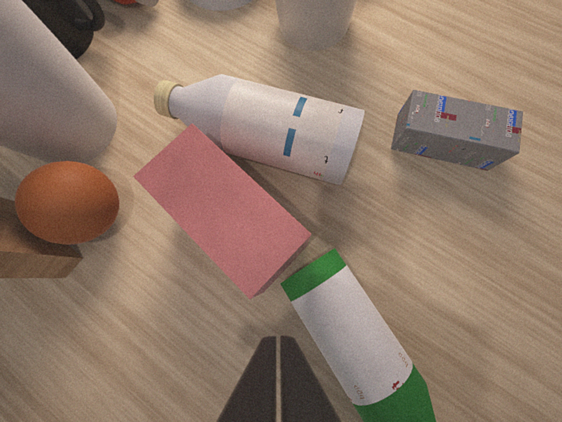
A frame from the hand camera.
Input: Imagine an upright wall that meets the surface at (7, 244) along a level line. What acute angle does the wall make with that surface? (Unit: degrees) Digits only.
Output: 0
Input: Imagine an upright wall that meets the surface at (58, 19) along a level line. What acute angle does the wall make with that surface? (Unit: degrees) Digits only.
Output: 1
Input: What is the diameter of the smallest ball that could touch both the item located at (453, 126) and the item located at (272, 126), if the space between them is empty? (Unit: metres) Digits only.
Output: 0.04
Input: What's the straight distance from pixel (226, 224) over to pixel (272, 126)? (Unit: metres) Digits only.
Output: 0.08
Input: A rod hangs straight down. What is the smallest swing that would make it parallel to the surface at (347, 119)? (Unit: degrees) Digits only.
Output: 78
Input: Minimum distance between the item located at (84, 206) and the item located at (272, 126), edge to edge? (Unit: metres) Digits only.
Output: 0.07
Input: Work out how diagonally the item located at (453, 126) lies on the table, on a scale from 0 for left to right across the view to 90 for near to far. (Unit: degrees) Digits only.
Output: 15
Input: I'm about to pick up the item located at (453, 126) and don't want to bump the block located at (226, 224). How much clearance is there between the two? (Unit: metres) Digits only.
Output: 0.12
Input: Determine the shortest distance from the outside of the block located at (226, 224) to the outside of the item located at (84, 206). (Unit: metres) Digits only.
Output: 0.04
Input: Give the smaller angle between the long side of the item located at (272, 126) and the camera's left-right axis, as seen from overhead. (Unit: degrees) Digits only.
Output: 18
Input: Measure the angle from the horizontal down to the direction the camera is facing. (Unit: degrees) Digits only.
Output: 76
